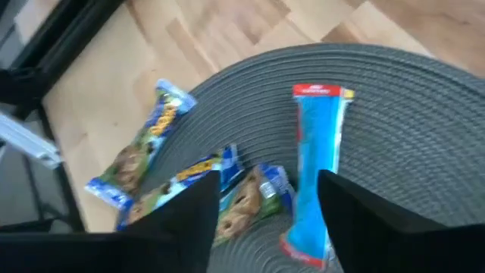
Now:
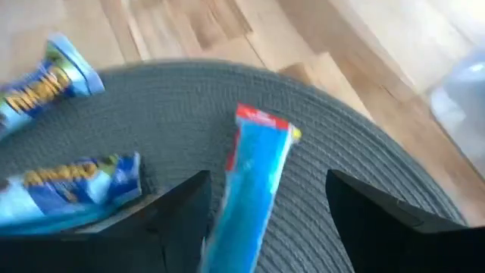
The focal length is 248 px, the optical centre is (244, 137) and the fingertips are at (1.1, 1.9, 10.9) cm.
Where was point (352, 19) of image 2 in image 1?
out of view
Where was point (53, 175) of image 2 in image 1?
[191, 173]
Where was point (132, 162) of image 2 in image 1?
[231, 152]
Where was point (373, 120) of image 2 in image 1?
[430, 55]
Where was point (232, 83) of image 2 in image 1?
[284, 66]
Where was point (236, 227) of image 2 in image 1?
[312, 182]
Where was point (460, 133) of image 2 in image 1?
out of view
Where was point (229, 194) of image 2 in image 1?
[302, 159]
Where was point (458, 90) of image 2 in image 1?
out of view
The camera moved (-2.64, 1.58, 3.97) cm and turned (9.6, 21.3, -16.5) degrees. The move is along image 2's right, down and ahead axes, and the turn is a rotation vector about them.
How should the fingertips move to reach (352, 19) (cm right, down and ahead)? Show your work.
Match in image 1: out of view, so can't triangulate
Estimated depth ≈ 20.9 cm
Right of the camera ≈ 9.3 cm
Down from the camera ≈ -10.1 cm
From the fingertips = (right, down, depth) − fingertips = (9.3, -10.1, 20.9) − (1.1, 1.9, 10.9) = (8.2, -12.0, 10.0) cm
Would the fingertips close on that exact spot? no
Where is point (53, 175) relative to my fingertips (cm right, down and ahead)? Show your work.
Match in image 1: (191, 173)
Lens distortion: small, but the point shifts too little to triangulate reliably
Estimated depth ≈ 13.2 cm
Right of the camera ≈ -10.3 cm
Down from the camera ≈ 2.1 cm
From the fingertips = (right, down, depth) − fingertips = (-10.3, 2.1, 13.2) − (1.1, 1.9, 10.9) = (-11.4, 0.2, 2.3) cm
Would the fingertips close on that exact spot? no
